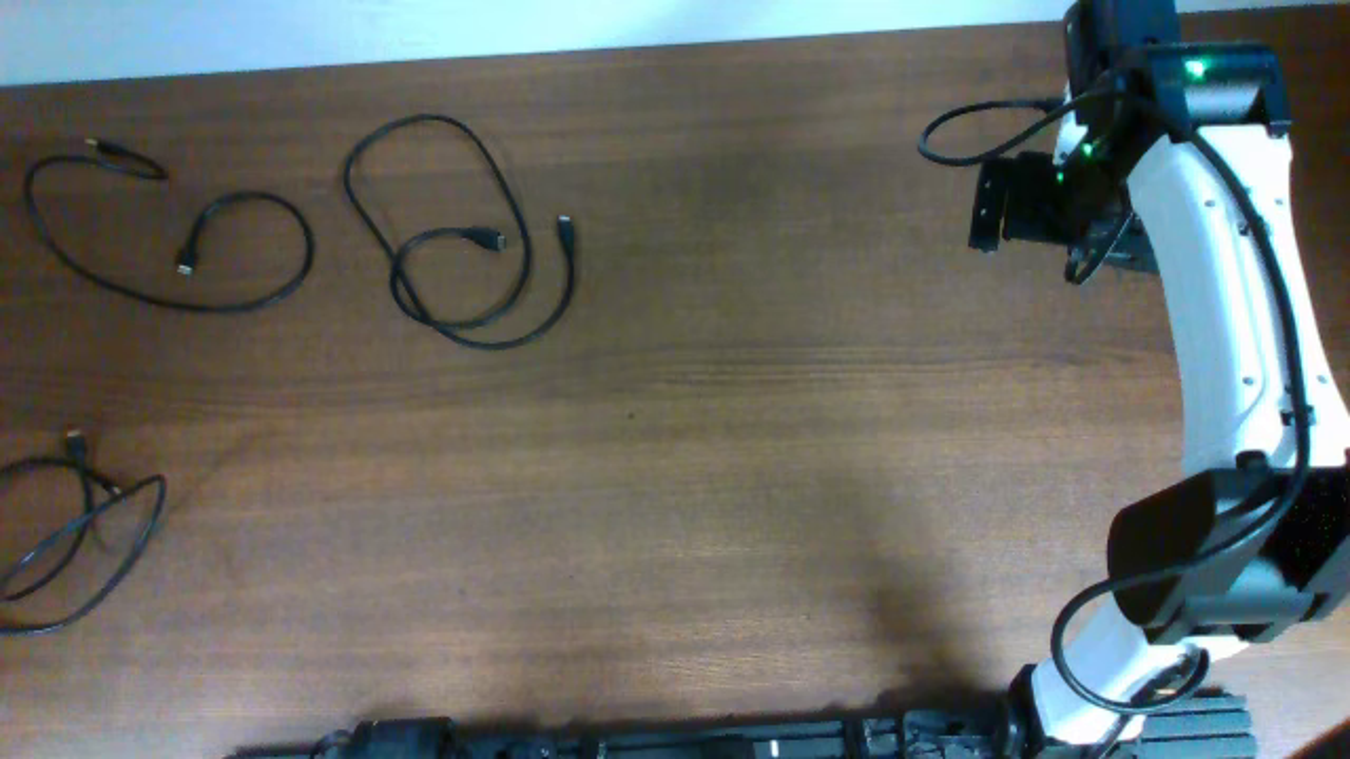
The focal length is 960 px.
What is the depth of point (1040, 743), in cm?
67.9
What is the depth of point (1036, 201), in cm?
67.9
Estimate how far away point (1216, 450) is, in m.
0.449
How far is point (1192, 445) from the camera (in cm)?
47.4
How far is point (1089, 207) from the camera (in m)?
0.621
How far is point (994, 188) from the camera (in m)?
0.705
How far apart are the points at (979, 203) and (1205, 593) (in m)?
0.336
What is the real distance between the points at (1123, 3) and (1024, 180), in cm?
14.1
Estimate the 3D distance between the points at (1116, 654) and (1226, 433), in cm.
18.7
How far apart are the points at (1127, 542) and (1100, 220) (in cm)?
22.9
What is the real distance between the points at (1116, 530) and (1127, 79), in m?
0.241
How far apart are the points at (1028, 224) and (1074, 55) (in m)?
0.119
